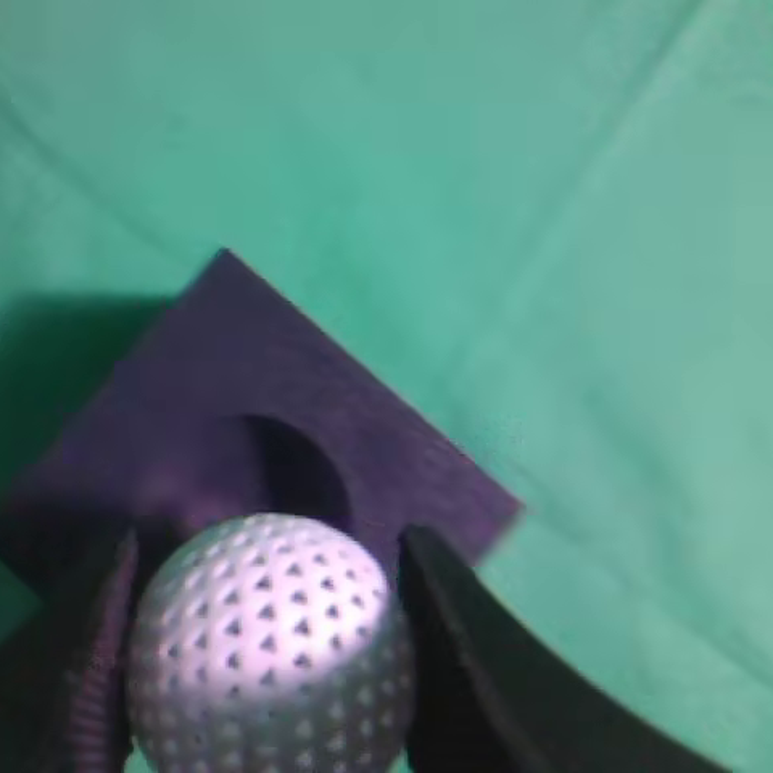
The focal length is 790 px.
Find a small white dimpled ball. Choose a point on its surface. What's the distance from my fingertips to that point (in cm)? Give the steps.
Where the fingertips would meet: at (265, 523), depth ≈ 12.1 cm
Small white dimpled ball: at (274, 664), depth ≈ 9.4 cm
Forward = object depth - fingertip depth = 9.4 - 12.1 = -2.7 cm
Right of the fingertips ≈ 0.1 cm
Down from the fingertips ≈ 1.1 cm
Distance = √(forward² + right² + down²) = √((-2.7)² + 0.1² + 1.1²) = 2.9 cm
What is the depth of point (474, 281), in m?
0.248
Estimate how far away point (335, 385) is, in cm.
16.0
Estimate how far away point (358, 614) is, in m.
0.099
